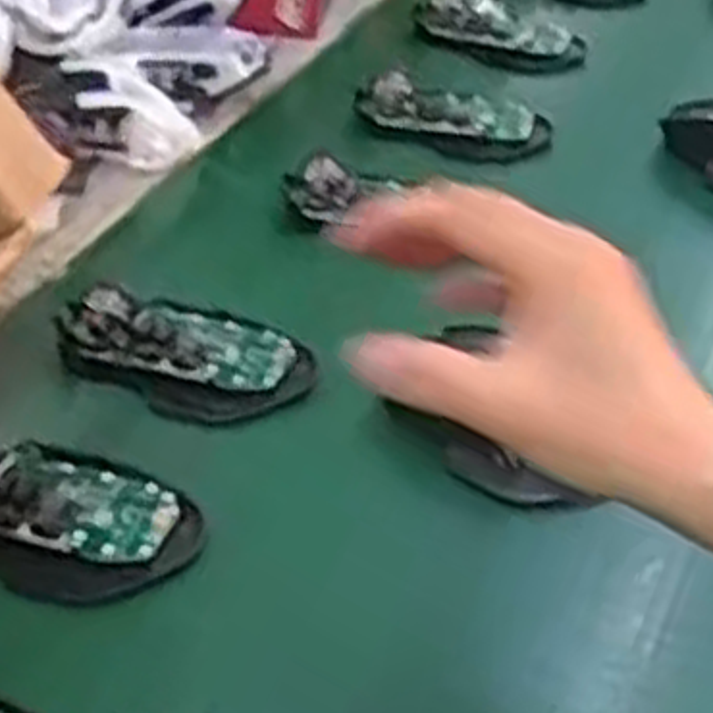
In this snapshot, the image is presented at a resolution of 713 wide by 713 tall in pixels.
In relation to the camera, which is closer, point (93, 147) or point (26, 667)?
point (26, 667)

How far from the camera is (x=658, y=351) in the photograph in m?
0.413

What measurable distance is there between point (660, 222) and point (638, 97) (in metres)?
0.129

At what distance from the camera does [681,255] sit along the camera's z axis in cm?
78.5

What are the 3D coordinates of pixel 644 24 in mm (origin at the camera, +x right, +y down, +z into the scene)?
(204, -235, 1001)

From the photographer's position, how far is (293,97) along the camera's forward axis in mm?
950

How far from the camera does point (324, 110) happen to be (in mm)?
889

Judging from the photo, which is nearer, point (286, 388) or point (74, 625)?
point (74, 625)

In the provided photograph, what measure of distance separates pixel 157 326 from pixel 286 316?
2.42 inches

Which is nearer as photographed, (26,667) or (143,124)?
(26,667)

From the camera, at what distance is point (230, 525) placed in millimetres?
558

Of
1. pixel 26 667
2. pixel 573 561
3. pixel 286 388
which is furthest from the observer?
pixel 286 388

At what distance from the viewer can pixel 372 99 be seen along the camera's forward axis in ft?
2.793

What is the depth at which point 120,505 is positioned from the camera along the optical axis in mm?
550

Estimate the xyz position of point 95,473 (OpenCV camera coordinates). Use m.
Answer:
(-0.102, 0.046, 0.565)

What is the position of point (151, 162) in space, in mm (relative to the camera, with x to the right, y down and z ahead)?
(-110, -104, 779)

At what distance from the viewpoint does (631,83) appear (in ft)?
2.984

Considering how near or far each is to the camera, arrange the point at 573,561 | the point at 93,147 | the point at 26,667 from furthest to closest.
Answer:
the point at 93,147, the point at 573,561, the point at 26,667

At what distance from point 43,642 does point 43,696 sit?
23mm

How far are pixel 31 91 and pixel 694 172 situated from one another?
366mm

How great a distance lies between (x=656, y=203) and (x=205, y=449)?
1.108 ft

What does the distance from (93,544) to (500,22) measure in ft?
1.885

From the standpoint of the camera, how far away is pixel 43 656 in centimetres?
50.4
